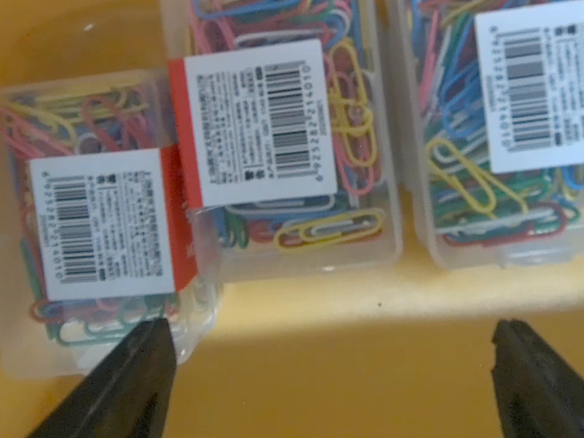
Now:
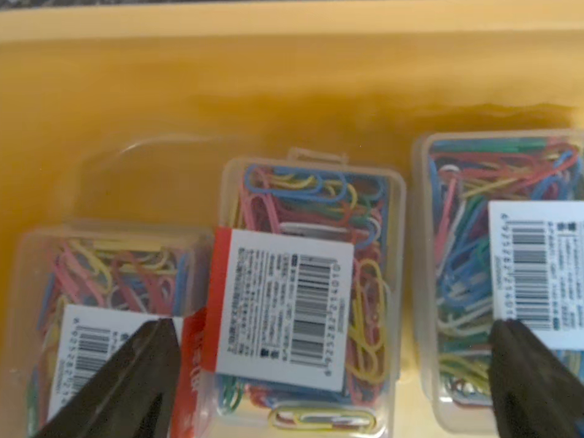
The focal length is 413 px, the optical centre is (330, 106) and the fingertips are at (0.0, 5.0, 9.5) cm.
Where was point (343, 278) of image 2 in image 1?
[316, 79]
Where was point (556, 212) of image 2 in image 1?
[553, 16]
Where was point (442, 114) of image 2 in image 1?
out of view
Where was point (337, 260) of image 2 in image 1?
[305, 61]
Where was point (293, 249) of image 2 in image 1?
[255, 62]
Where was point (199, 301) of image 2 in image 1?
[171, 134]
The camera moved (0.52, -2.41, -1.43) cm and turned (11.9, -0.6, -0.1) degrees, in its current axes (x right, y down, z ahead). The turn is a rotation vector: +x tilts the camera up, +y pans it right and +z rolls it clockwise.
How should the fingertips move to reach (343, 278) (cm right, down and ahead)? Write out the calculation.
In image 1: (316, 79)
Lens distortion: small, but non-square pixels can throw off triangulation
Depth ~ 10.3 cm
Right of the camera ~ 0.3 cm
Down from the camera ~ 4.0 cm
Offset = (right, down, depth) - fingertips = (0.3, 4.0, 10.3) - (0.0, 5.0, 9.5) = (0.3, -1.0, 0.8) cm
Between the fingers? maybe
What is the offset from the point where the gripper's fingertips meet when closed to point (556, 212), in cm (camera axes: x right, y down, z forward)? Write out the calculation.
In image 1: (553, 16)
Lens distortion: small, but non-square pixels can throw off triangulation
Depth ~ 10.2 cm
Right of the camera = (x - centre x) * depth / focal length = (556 - 330) * 10.2 / 413 = 5.6 cm
Down from the camera = (y - centre y) * depth / focal length = (212 - 106) * 10.2 / 413 = 2.6 cm
Offset = (right, down, depth) - fingertips = (5.6, 2.6, 10.2) - (0.0, 5.0, 9.5) = (5.6, -2.4, 0.7) cm
Between the fingers? no
